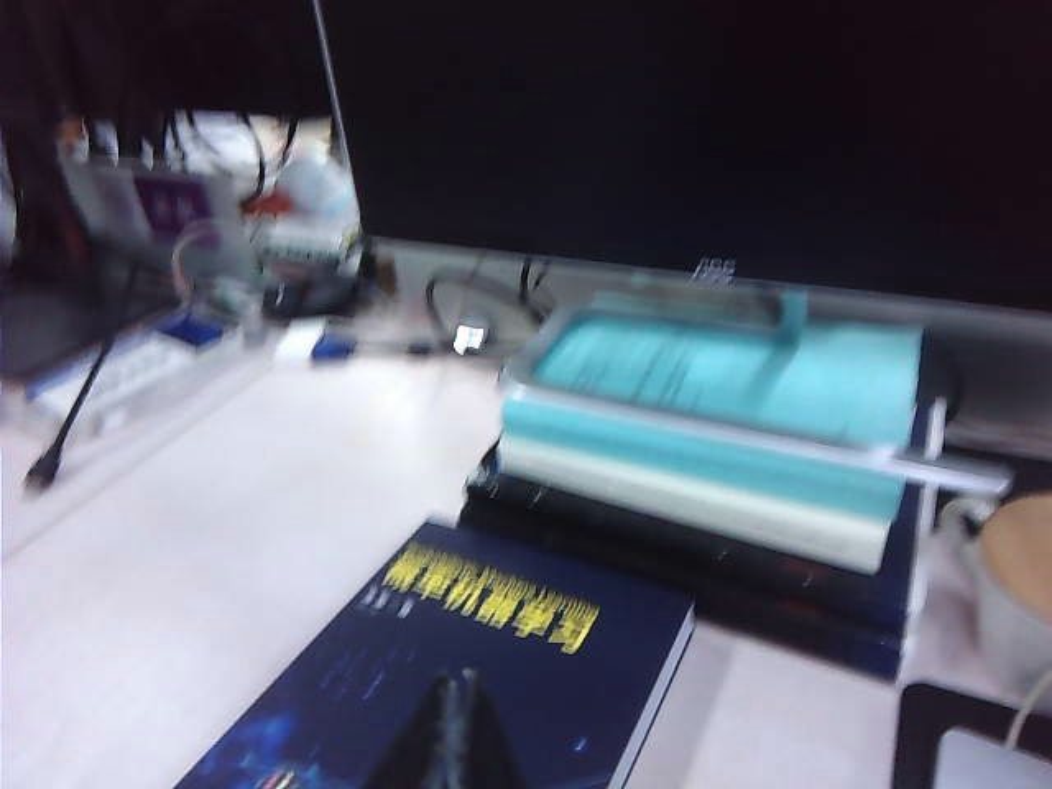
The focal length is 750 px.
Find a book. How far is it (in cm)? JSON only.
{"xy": [510, 664], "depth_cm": 43.1}
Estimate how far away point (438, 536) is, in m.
0.53
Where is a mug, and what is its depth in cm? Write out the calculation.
Position in the image: (1013, 623)
Opposite edges: (995, 505), (995, 671)
Apparent size = 671 - 505 = 166 px
Real size ~ 9.1 cm
Distance from the camera = focal length * real size / apparent size = 750 * 9.1 / 166 = 41.1 cm
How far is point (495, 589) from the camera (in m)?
0.48
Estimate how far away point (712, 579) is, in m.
0.46
